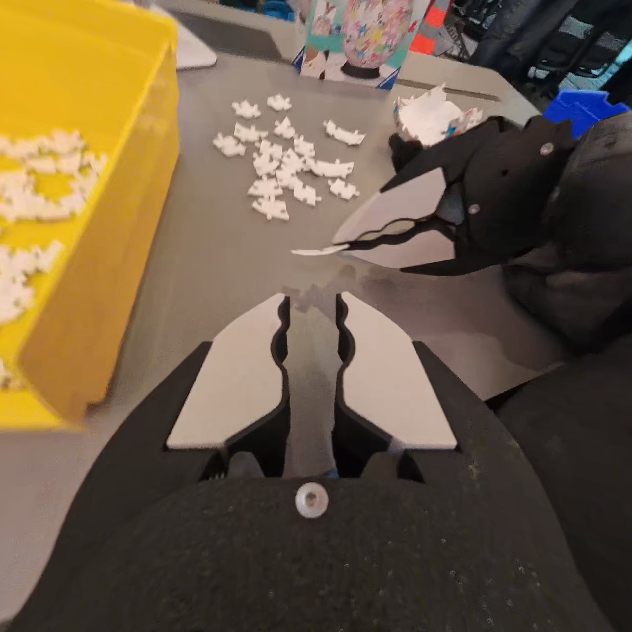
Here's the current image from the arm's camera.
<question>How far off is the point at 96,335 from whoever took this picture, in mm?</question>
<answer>Looking through the camera, the point at 96,335 is about 142mm away.</answer>
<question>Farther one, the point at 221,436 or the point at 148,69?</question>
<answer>Of the point at 221,436 and the point at 148,69, the more remote from the camera is the point at 148,69.</answer>
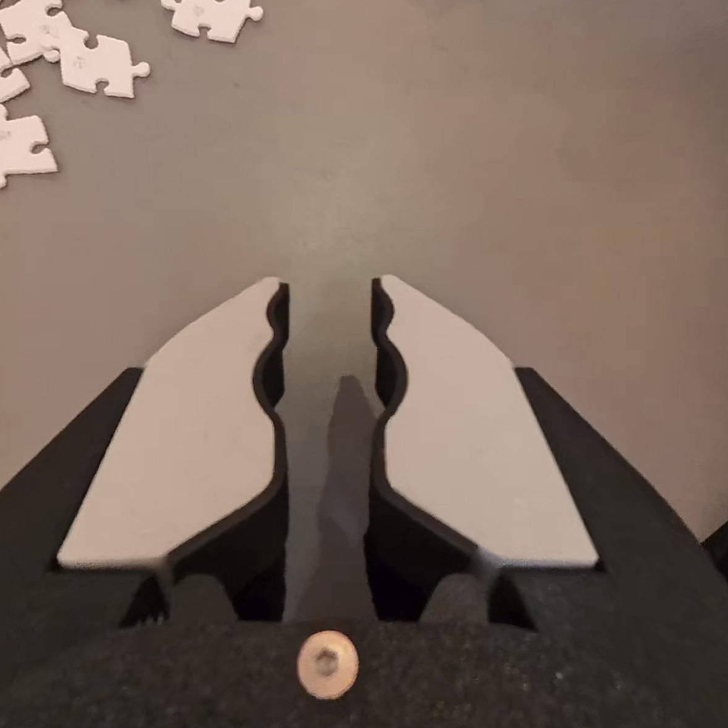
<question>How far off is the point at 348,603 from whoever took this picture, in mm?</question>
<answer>Looking through the camera, the point at 348,603 is about 164mm away.</answer>
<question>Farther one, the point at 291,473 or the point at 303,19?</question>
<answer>Of the point at 291,473 and the point at 303,19, the more remote from the camera is the point at 303,19.</answer>
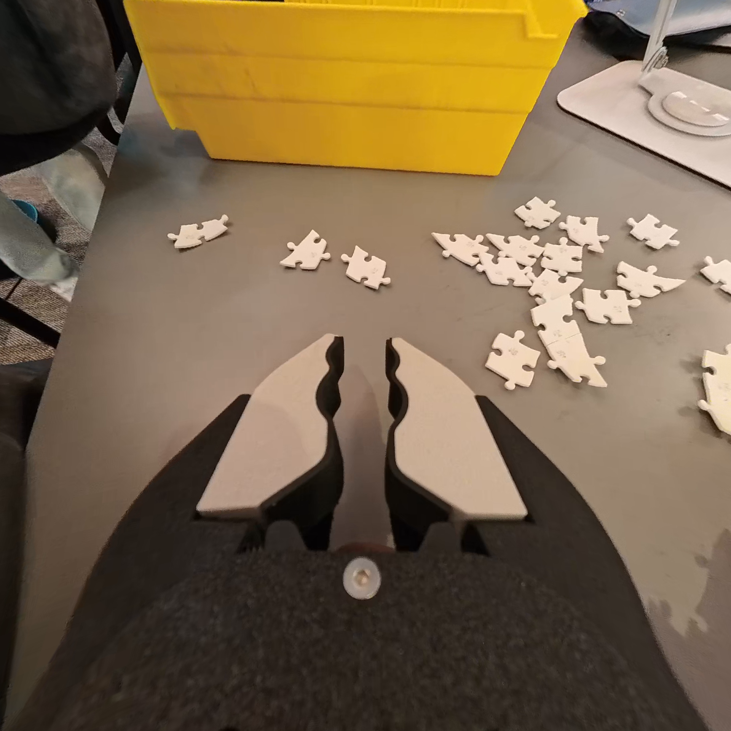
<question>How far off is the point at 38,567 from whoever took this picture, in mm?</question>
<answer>Looking through the camera, the point at 38,567 is about 140mm away.</answer>
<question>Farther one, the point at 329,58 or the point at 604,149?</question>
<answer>Of the point at 329,58 and the point at 604,149, the more remote from the camera is the point at 604,149.</answer>
